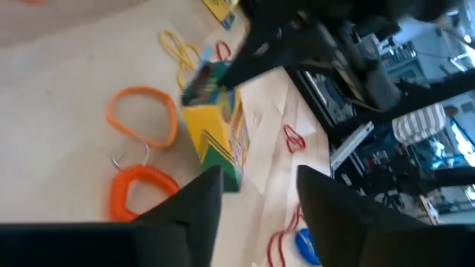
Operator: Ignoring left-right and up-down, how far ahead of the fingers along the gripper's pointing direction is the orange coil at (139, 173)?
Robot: About 0.057 meters along the axis.
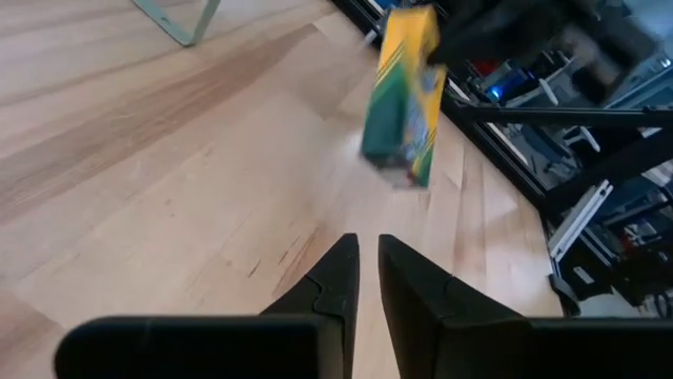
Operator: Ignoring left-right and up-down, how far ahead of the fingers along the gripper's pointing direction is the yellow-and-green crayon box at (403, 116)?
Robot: About 0.113 meters along the axis.
